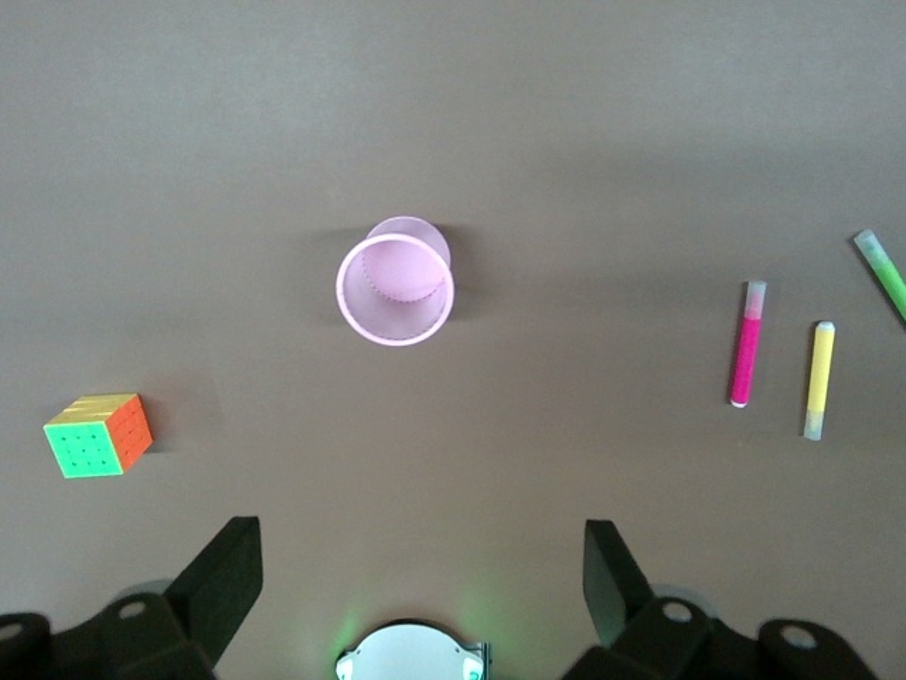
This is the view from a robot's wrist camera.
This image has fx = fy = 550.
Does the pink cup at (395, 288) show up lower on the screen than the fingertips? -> no
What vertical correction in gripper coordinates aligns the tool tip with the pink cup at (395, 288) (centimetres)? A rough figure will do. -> 9 cm up
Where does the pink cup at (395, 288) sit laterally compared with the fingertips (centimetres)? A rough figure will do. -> 5 cm to the left
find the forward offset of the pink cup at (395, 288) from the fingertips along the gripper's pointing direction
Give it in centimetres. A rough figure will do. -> 36 cm
